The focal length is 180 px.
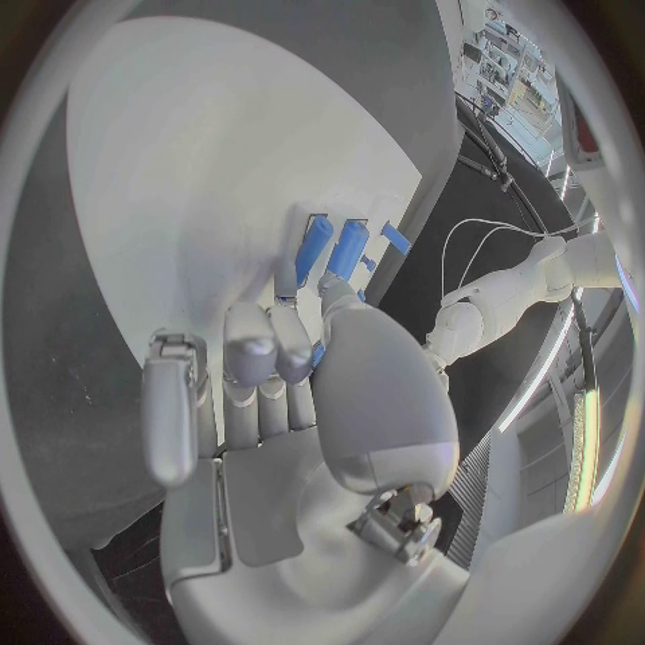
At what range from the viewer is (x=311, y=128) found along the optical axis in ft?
0.255

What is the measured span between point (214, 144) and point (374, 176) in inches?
5.82

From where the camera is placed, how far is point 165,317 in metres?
0.078

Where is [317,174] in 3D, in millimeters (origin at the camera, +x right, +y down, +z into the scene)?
(2, -76, 102)

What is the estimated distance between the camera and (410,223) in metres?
0.372

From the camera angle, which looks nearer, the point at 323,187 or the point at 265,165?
the point at 265,165

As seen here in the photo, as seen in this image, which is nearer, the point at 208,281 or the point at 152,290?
the point at 152,290

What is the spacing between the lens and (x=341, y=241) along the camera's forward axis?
0.450 ft

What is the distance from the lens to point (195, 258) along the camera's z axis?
7.6cm

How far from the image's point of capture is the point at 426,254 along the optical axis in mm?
601

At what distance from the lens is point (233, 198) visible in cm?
7.4

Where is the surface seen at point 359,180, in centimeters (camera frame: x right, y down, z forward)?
(3.8, -9.8, 13.6)

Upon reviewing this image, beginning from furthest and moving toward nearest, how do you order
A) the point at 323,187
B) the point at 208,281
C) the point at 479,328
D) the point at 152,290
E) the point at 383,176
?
the point at 479,328 > the point at 383,176 > the point at 323,187 > the point at 208,281 > the point at 152,290

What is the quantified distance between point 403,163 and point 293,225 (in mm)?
171

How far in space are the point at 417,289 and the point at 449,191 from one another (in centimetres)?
33.6

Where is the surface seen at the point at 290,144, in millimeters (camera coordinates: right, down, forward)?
(-13, -74, 77)

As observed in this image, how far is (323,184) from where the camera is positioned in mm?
111

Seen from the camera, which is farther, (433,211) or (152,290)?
(433,211)

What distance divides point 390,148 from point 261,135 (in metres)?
0.141

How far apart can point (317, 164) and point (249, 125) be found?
0.168 feet

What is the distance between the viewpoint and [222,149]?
0.056 meters

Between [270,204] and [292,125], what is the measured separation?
0.037m

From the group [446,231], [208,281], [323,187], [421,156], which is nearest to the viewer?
[208,281]
